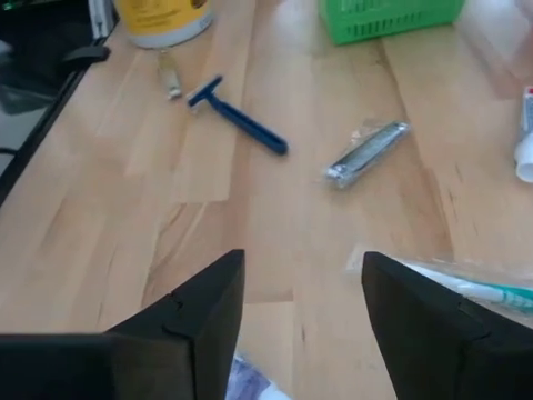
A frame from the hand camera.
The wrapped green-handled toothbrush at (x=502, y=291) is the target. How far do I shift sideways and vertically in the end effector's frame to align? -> You'd move 10.0 cm to the right and 4.7 cm down.
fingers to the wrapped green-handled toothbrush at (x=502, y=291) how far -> Something like 12.3 cm.
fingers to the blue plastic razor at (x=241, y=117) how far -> Something like 21.7 cm.
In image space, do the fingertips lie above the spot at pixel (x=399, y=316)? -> Yes.
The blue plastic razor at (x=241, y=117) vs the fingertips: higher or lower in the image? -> The blue plastic razor at (x=241, y=117) is higher in the image.
